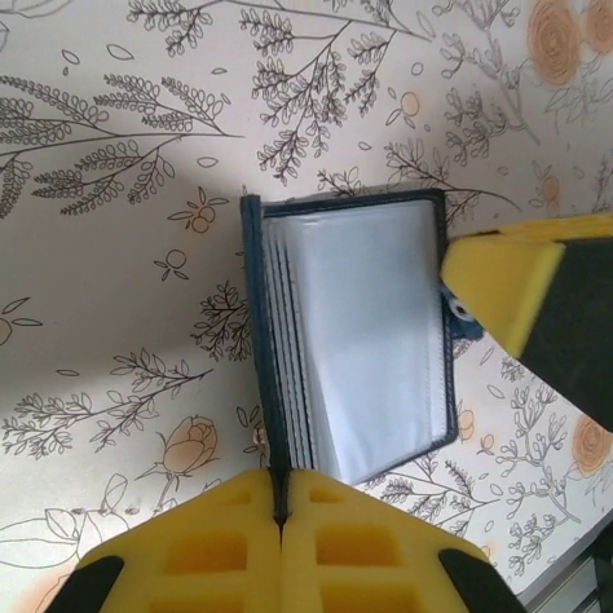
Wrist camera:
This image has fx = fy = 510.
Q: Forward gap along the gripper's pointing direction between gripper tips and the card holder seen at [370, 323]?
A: Approximately 0.090 m.
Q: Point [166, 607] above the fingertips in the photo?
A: No.
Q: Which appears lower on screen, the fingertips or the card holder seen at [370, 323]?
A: The fingertips.
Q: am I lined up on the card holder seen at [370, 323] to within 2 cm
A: no
